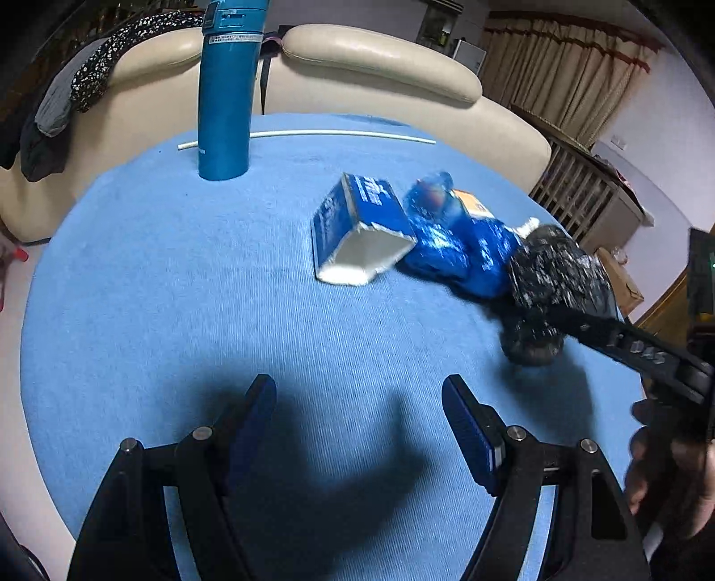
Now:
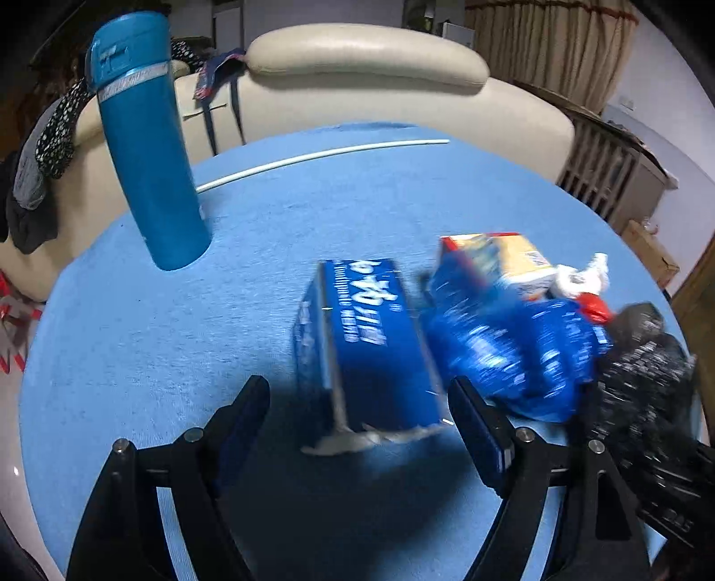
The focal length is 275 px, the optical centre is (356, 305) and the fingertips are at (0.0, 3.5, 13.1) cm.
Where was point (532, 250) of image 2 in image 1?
[479, 203]
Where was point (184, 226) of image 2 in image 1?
[236, 150]
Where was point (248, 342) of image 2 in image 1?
[280, 222]
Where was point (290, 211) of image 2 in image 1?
[310, 161]
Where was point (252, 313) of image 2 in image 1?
[282, 209]
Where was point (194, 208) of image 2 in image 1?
[246, 141]
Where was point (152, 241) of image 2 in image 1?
[208, 154]
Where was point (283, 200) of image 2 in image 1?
[305, 155]
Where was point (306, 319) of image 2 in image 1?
[329, 203]
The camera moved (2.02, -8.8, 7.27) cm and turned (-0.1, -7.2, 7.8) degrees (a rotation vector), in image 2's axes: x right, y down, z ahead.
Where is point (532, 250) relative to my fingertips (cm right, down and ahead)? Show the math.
Match in image 1: (479, 203)
Lens distortion: too large to triangulate
Estimated depth ≈ 16.6 cm
Right of the camera ≈ 12.6 cm
Down from the camera ≈ -3.9 cm
From the fingertips = (right, down, depth) - fingertips = (12.6, -3.9, 16.6) - (0.0, 3.5, 13.1) = (12.6, -7.4, 3.5) cm
Between the fingers? no
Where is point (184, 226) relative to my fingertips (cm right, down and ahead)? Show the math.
Match in image 1: (236, 150)
Lens distortion: large, but it has little effect on this depth
With the camera's turn undone = (236, 150) rotated by (0.1, 7.2, -7.8) degrees = (256, 172)
Shift in x = 256 - 184 = 72 px
Pixels from centre = 256 - 356 = -100 px
Depth = (focal length · move right - pixels from centre · move ahead) / shift = (275 · 2.02 - (-100) · 7.27) / 72 = (555.5 - (-727)) / 72 = 1282.5 / 72 = 17.8 cm
Right of the camera ≈ -13.5 cm
Down from the camera ≈ -6.1 cm
From the fingertips = (right, down, depth) - fingertips = (-13.5, -6.1, 17.8) - (0.0, 3.5, 13.1) = (-13.5, -9.6, 4.7) cm
Between the fingers? no
